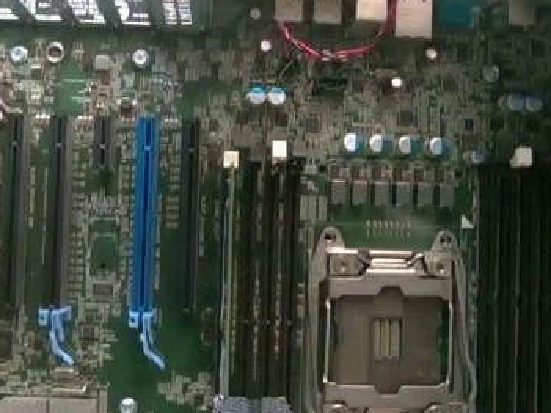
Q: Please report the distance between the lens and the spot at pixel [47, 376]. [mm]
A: 287 mm
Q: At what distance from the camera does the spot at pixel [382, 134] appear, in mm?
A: 308 mm
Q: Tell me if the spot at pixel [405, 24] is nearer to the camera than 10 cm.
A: Nope
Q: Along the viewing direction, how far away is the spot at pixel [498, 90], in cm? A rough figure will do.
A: 32 cm
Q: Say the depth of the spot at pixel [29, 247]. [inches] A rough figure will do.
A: 11 in
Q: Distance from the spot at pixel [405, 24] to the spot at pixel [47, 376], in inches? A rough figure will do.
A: 9 in
